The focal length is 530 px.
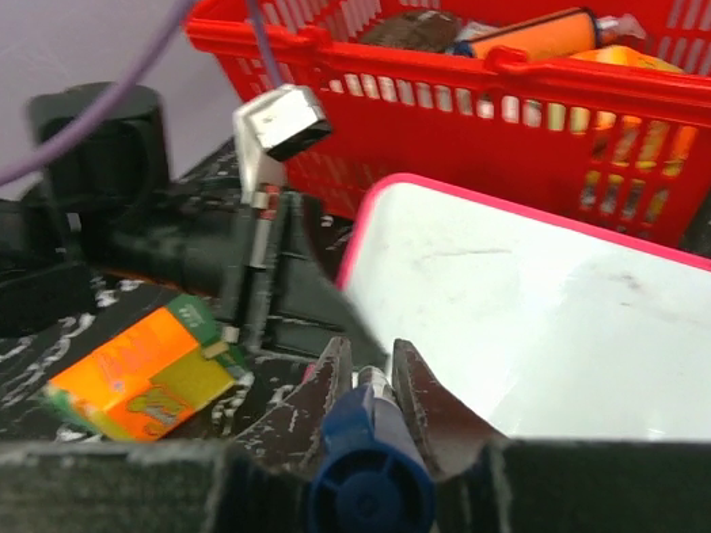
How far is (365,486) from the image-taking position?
6.4 centimetres

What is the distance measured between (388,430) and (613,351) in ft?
0.802

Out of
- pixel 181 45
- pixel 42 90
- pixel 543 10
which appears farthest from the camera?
pixel 181 45

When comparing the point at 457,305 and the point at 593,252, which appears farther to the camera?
the point at 457,305

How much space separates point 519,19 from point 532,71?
33.8 cm

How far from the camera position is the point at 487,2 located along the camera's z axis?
1.986 feet

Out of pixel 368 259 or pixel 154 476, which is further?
pixel 368 259

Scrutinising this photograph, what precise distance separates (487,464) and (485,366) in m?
0.271

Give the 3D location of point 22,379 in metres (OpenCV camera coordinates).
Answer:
(-0.349, 0.119, 0.564)

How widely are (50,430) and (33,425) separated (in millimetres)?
24

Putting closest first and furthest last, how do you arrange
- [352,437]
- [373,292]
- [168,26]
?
[352,437]
[168,26]
[373,292]

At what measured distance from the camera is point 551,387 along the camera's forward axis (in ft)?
0.945

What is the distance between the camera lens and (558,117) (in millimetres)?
344

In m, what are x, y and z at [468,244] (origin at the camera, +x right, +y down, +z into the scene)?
(0.067, -0.013, 0.311)

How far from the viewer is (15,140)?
613mm

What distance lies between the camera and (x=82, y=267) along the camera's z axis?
0.313 metres

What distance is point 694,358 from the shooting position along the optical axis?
25.8cm

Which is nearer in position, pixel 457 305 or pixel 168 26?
pixel 168 26

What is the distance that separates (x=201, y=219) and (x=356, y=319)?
4.41 inches

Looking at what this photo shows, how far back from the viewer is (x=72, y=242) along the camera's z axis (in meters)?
0.312

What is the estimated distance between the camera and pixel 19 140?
24.26 inches

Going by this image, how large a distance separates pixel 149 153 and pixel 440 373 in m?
0.206

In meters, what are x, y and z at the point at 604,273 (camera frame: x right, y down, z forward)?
(0.136, 0.004, 0.283)
